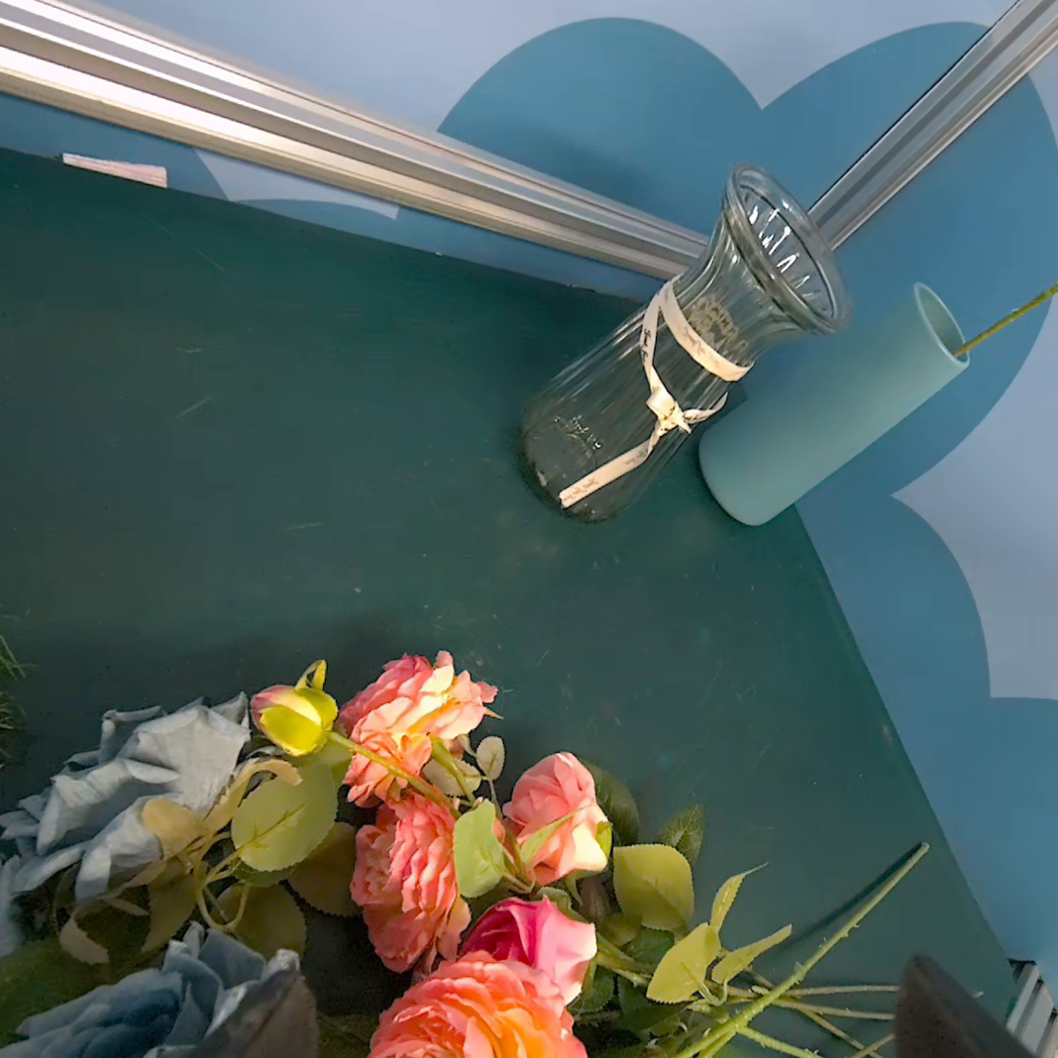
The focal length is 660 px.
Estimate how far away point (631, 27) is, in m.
0.413
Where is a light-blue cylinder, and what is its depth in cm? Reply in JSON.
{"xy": [778, 444], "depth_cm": 55.0}
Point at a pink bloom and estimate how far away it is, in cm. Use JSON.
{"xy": [553, 795], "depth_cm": 33.6}
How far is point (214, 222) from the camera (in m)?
0.376
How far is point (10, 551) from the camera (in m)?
0.265
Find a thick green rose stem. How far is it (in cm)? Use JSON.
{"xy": [698, 1055], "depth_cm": 33.7}
